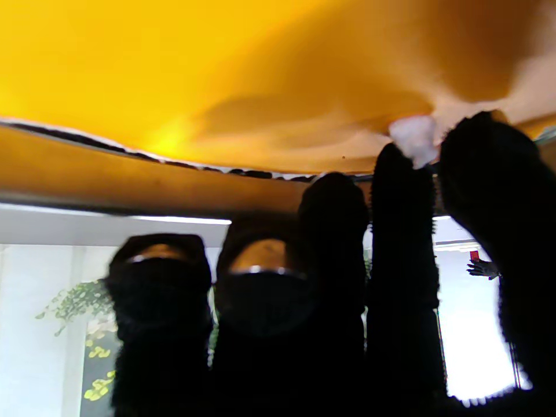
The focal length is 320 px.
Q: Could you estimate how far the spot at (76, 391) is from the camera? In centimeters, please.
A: Approx. 39.9 centimeters
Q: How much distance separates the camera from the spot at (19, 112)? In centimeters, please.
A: Approx. 7.0 centimeters
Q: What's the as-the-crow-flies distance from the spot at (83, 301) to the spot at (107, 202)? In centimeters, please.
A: Approx. 39.3 centimeters
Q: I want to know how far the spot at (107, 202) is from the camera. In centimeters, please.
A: Approx. 8.9 centimeters
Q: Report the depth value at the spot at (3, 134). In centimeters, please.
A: Approx. 7.3 centimeters
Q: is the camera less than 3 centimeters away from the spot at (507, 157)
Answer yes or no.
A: No
